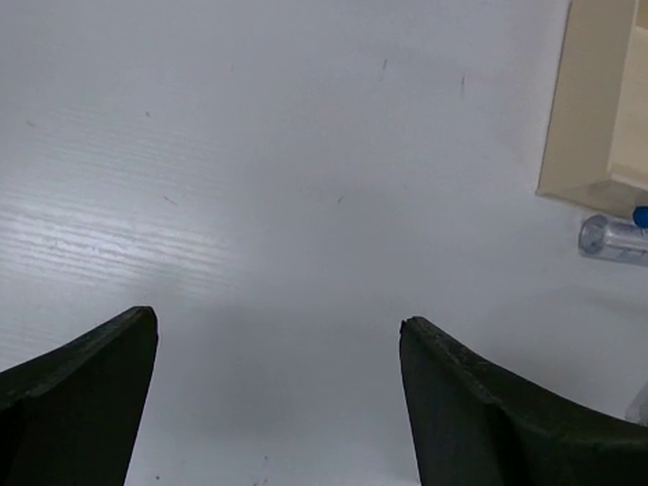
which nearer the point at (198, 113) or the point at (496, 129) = The point at (198, 113).
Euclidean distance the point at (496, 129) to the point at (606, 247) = 12 centimeters.
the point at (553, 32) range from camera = 44 centimeters.
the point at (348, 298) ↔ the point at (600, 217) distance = 21 centimeters.
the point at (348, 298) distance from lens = 38 centimeters.
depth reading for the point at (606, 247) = 42 centimeters.
